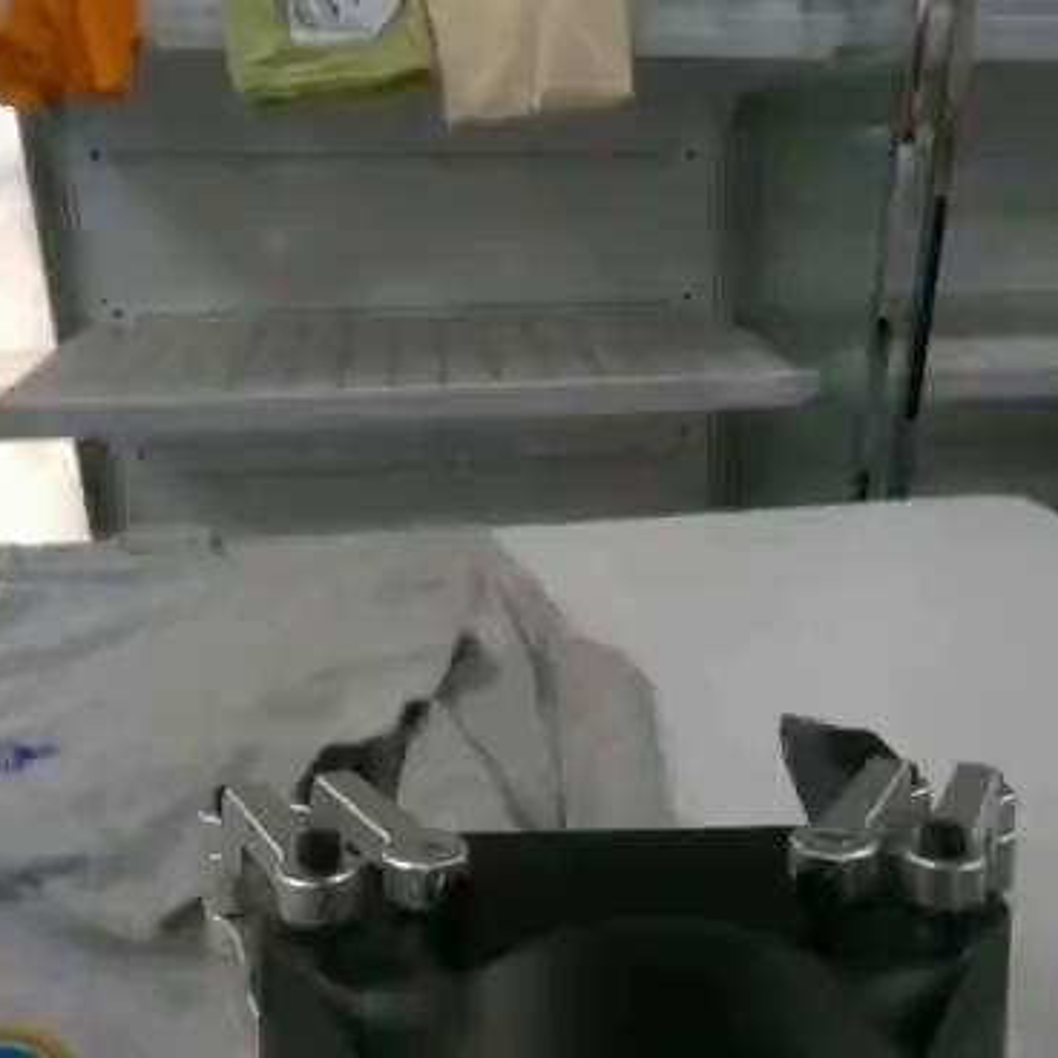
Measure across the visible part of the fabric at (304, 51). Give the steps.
Actual size ≈ 18.3 cm
Opposite edges: (228, 51), (429, 51)
Size in the image = 429 − 228 = 201 px
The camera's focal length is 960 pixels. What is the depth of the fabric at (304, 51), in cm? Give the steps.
Distance = focal length × actual size / size in the image = 960 × 18.3 / 201 = 87.4 cm
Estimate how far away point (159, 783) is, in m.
0.324
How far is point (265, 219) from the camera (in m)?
1.283
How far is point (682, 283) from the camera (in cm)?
139.8
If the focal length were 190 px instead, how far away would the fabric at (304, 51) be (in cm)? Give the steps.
Distance = focal length × actual size / size in the image = 190 × 18.3 / 201 = 17.3 cm
